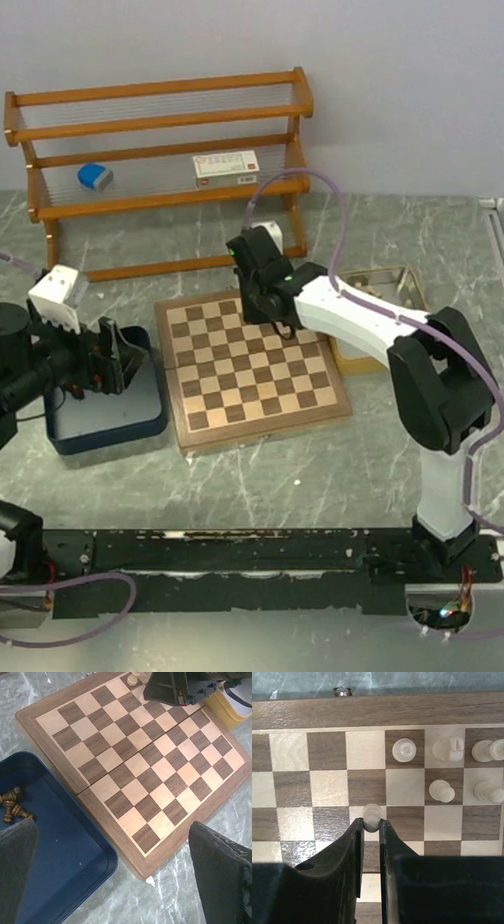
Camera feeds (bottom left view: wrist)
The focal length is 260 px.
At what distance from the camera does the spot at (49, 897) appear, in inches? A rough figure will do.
About 13 inches.
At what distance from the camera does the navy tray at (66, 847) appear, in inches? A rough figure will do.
About 14 inches.
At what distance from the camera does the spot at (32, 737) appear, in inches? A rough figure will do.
About 14 inches.
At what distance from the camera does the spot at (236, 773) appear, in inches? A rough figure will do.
About 17 inches.
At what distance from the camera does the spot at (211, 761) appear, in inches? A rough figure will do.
About 17 inches.
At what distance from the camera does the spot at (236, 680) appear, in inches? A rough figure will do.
About 11 inches.
